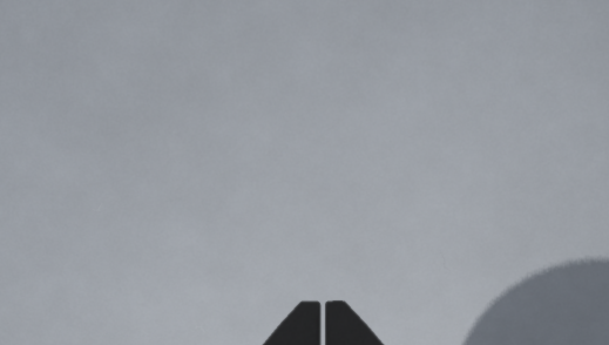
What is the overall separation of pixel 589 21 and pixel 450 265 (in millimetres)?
88

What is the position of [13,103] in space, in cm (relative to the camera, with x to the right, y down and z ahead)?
(-9.0, -2.1, 18.0)

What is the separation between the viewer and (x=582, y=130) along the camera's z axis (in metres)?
0.177

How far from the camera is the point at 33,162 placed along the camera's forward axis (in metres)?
0.185

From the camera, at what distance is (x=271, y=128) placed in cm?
18.0

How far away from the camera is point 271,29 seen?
17.1 centimetres

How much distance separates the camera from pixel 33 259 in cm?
19.5

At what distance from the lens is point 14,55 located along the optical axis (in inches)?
6.91

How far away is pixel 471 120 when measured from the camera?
177mm

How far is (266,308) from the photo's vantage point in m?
0.198

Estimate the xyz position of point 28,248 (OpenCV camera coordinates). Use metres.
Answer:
(-0.091, 0.025, 0.194)

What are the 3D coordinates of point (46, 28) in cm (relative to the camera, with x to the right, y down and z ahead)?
(-7.7, -4.3, 17.3)

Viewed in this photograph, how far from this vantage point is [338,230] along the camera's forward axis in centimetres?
18.9
